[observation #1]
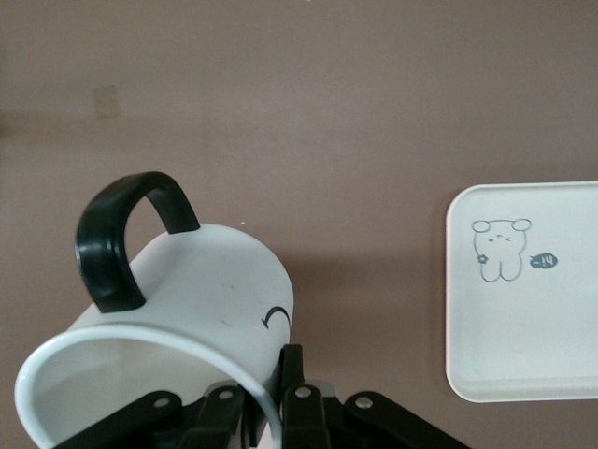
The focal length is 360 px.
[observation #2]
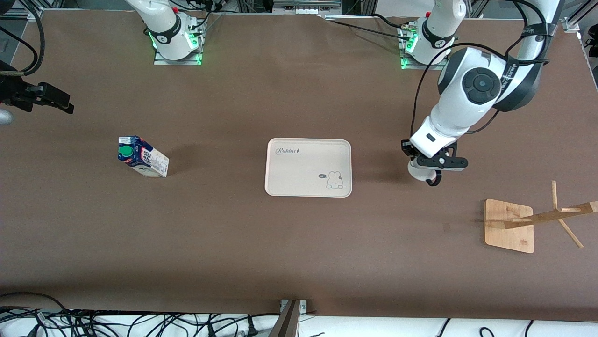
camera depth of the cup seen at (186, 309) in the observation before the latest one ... 12.0 centimeters
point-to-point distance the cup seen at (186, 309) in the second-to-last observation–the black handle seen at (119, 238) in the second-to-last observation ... 3.1 centimeters
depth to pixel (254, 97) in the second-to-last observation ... 34.6 centimeters
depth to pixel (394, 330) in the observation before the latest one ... 36.5 centimeters
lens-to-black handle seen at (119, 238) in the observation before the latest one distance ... 11.0 centimeters
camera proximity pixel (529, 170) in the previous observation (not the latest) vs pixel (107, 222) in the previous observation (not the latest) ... Pixel (107, 222) in the previous observation (not the latest)
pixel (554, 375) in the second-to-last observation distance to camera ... 36.9 centimeters
